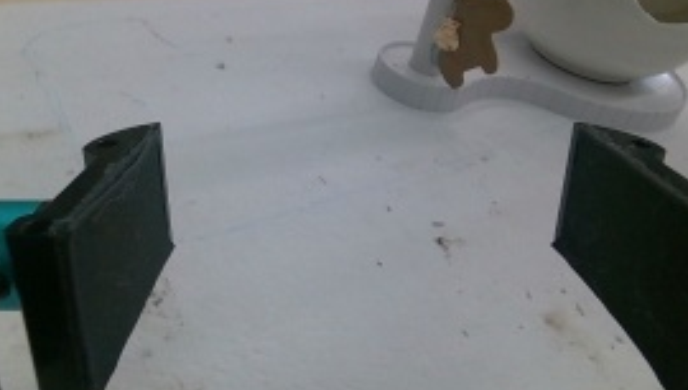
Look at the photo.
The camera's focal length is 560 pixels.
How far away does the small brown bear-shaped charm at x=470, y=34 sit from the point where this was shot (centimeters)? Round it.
Approximately 29 cm
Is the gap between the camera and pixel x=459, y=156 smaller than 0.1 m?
No
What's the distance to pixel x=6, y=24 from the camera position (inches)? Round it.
Approximately 11 in
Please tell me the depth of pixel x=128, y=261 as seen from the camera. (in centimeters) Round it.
Approximately 8 cm
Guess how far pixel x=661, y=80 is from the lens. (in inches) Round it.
Approximately 16 in
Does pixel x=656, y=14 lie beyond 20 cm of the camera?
Yes
